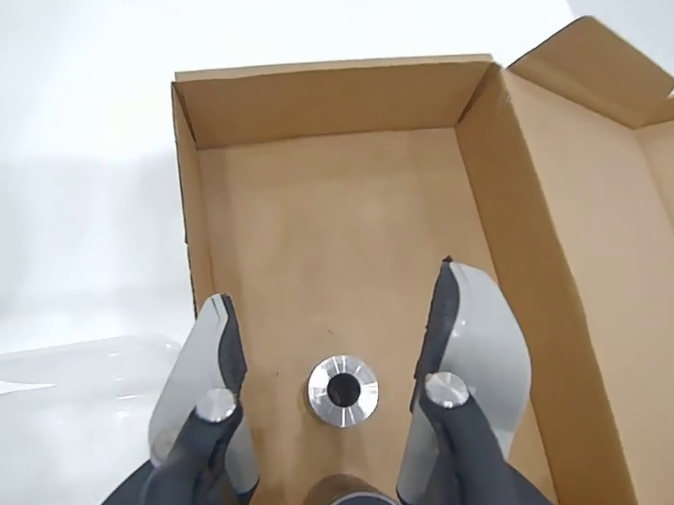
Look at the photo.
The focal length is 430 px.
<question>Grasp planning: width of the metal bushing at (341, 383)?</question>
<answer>4.4 centimetres or so.</answer>
